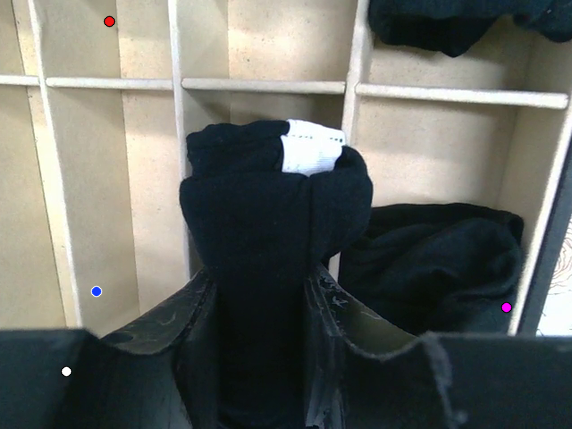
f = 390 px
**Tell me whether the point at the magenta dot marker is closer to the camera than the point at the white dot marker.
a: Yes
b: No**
b

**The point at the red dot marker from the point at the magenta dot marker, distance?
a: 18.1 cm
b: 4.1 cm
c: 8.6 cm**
a

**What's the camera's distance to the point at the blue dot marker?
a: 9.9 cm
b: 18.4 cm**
b

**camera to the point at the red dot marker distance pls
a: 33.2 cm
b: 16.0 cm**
b

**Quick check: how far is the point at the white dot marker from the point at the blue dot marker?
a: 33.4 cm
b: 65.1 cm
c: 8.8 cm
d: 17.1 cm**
d

